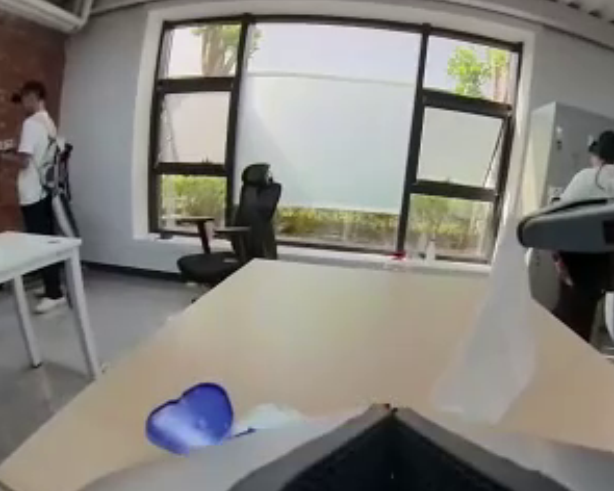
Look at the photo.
Operator: How far is pixel (433,21) from me, looking through this camera?
Robot: about 2.37 meters
Operator: Assess if pixel (583,148) is at a larger distance from the camera than pixel (134,196). Reply YES or NO.
Robot: NO
Operator: I want to know how far pixel (608,90) is from the camera.
Robot: about 1.92 meters
Operator: How far apart, point to point, are pixel (444,148) and pixel (583,148)?
Robot: about 1.26 meters
Operator: Along the viewing direction, how far away is pixel (404,134)?
Robot: about 2.74 meters
Operator: Depth to pixel (348,48), please.
Robot: about 2.70 meters
